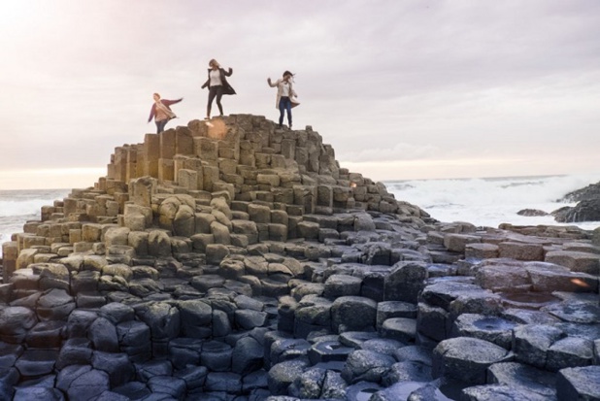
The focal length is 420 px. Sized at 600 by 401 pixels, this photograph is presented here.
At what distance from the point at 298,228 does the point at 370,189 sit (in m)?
5.31

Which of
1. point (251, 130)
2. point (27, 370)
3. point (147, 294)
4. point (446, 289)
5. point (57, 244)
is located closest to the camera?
point (446, 289)

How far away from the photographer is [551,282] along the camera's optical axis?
600 centimetres

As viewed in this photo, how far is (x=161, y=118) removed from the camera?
14602 mm

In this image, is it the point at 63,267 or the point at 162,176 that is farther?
the point at 162,176

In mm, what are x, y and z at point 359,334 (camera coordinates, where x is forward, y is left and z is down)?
(6504, -918, 2059)

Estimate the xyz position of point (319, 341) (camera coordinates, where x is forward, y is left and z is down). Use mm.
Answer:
(6508, -306, 2165)

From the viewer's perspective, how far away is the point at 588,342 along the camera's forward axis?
4.08 m

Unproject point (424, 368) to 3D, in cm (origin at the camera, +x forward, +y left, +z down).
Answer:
(507, -149, 201)

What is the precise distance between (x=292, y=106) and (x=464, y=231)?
7.56 meters

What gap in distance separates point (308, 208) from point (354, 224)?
1.64m

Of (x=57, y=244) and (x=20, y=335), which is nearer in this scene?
(x=20, y=335)

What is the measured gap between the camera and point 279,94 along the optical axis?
602 inches

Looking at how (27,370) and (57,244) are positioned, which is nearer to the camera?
(27,370)

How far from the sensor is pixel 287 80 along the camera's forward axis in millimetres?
15109

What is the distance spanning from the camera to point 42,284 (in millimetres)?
8883

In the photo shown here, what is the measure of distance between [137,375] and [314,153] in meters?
10.6

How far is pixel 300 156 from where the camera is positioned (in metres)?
15.8

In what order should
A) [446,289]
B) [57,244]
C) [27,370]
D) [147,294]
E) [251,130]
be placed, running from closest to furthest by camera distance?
[446,289] → [27,370] → [147,294] → [57,244] → [251,130]

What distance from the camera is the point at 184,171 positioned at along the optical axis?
1220 cm

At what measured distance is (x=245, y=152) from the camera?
14.2m

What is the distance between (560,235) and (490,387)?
946 cm

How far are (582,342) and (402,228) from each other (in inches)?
403
